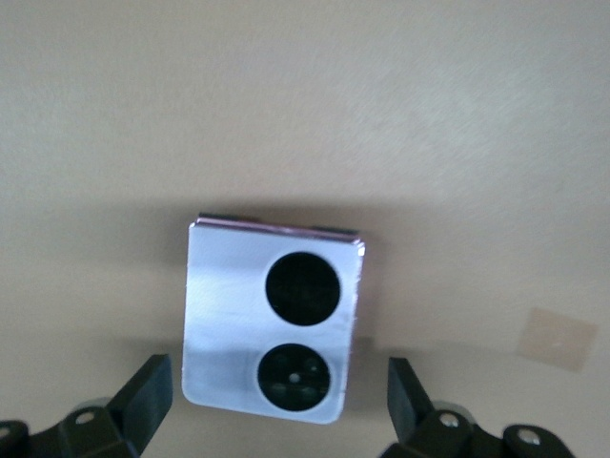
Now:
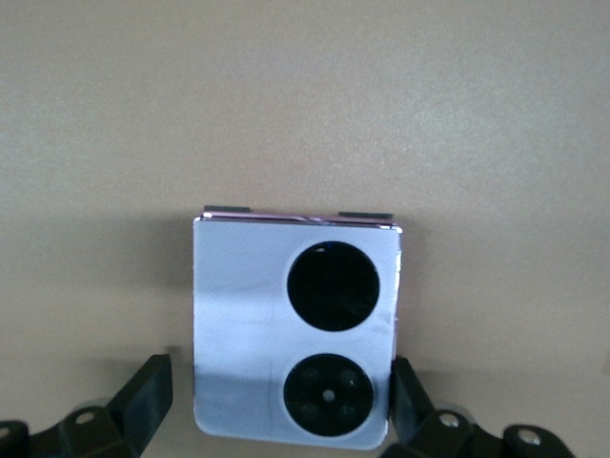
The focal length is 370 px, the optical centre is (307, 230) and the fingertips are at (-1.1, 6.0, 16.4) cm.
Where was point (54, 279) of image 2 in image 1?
[62, 259]
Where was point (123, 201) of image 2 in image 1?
[125, 191]
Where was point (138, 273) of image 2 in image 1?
[139, 253]
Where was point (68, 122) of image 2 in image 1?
[68, 119]
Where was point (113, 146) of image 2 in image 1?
[113, 144]
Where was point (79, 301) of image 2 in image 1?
[84, 280]
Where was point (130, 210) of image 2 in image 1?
[130, 199]
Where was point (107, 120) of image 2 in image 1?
[105, 119]
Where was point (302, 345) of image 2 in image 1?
[275, 335]
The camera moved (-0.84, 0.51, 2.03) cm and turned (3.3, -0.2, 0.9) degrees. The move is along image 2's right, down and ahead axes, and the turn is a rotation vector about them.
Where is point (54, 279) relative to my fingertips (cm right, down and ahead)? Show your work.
Same point in image 1: (62, 259)
Lens distortion: small
Without the rotation = (62, 259) rotated by (-3.3, 0.2, -0.9) degrees = (63, 284)
Disparity in x = 63 - 54 = 9 px, too small to triangulate
Depth: about 15.9 cm
Right of the camera = (x - centre x) * depth / focal length = (54 - 307) * 15.9 / 370 = -10.9 cm
Down from the camera = (y - centre y) * depth / focal length = (279 - 230) * 15.9 / 370 = 2.1 cm
Offset = (right, down, depth) - fingertips = (-10.9, 2.1, 15.9) - (-1.1, 6.0, 16.4) = (-9.8, -3.9, -0.5) cm
If I closed now, would that point be between the fingertips? no
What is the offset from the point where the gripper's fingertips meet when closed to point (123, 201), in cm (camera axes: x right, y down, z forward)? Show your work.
Same point in image 1: (125, 191)
Lens distortion: small
Without the rotation = (125, 191) rotated by (-3.3, 0.2, -0.9) degrees = (127, 215)
Disparity in y = 215 - 201 = 14 px
Pixels from centre = 215 - 230 = -15 px
Depth = (focal length * move down - pixels from centre * move ahead) / disparity = (370 * 0.51 - (-15) * 2.03) / 14 = (188.7 - (-30.45)) / 14 = 219.15 / 14 = 15.7 cm
Right of the camera = (x - centre x) * depth / focal length = (123 - 307) * 15.7 / 370 = -7.8 cm
Down from the camera = (y - centre y) * depth / focal length = (201 - 230) * 15.7 / 370 = -1.2 cm
Offset = (right, down, depth) - fingertips = (-7.8, -1.2, 15.7) - (-1.1, 6.0, 16.4) = (-6.7, -7.2, -0.7) cm
If I closed now, would that point be between the fingertips? no
